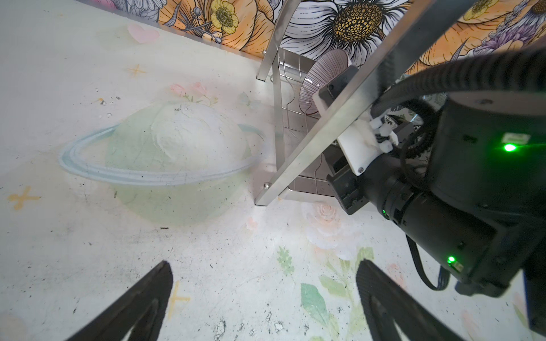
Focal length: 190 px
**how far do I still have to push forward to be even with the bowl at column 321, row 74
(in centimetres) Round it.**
35 cm from the fingertips.

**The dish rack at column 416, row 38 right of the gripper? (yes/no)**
yes

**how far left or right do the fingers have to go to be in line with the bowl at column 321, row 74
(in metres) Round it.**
For the bowl at column 321, row 74: 0.11 m to the right.

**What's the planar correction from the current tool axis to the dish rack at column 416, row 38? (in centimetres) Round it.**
Aligning the claw with the dish rack at column 416, row 38 in gripper coordinates takes 8 cm to the right and 10 cm up.

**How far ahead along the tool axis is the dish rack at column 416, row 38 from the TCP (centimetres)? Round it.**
Around 6 cm to go.

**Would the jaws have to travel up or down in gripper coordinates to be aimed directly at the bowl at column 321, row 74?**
In the gripper frame, pointing straight at the bowl at column 321, row 74 requires the gripper to move up.

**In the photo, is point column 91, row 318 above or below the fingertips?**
Point column 91, row 318 appears below the fingertips in the photo.

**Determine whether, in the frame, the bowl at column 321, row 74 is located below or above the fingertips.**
In the frame, the bowl at column 321, row 74 is above the fingertips.

